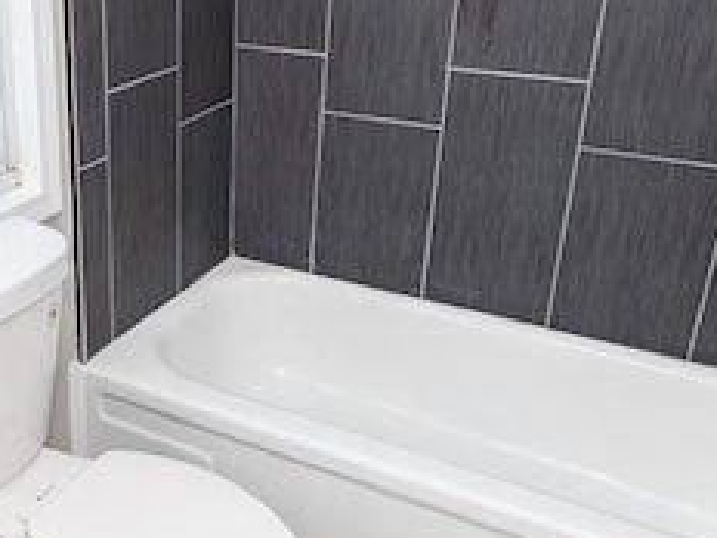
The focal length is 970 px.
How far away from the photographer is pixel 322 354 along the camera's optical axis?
2.56 meters

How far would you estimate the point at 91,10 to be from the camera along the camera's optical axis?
5.68 feet

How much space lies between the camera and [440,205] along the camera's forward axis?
2.36 m

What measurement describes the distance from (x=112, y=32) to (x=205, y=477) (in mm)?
859

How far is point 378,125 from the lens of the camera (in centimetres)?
234

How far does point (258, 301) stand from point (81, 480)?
0.98 metres

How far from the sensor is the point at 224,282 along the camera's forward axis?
2471 millimetres

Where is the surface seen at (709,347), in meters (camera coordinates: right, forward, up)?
(0.71, 2.28, -0.16)

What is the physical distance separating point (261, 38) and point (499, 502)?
1196 mm

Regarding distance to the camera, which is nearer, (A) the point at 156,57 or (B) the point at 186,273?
(A) the point at 156,57

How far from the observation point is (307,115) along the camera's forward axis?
2.39 meters

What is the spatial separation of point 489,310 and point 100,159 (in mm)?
1024

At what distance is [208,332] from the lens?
242 centimetres

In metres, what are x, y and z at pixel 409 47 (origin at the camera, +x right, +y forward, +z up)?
(0.10, 2.24, 0.50)

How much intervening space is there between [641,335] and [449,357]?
0.42 meters

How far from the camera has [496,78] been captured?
7.24ft

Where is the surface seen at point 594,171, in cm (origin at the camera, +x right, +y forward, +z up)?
(47, 221, 21)

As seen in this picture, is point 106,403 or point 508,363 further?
point 508,363

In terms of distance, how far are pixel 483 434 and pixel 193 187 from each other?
0.91 metres

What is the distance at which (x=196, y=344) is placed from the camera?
2367 mm
